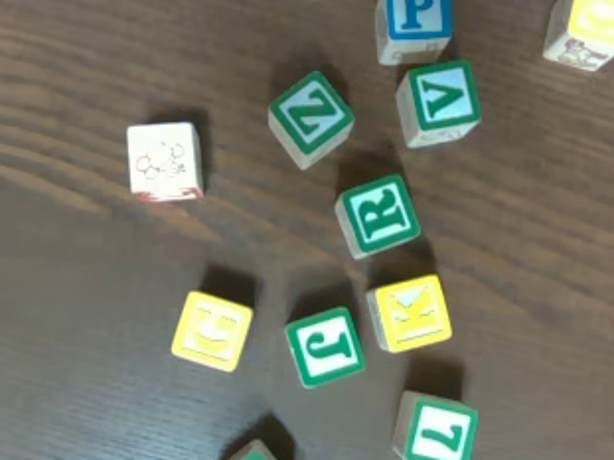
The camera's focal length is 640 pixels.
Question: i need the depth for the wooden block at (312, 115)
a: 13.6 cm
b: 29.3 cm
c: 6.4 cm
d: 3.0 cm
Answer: b: 29.3 cm

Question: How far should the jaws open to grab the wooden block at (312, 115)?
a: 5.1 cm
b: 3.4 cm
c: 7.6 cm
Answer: b: 3.4 cm

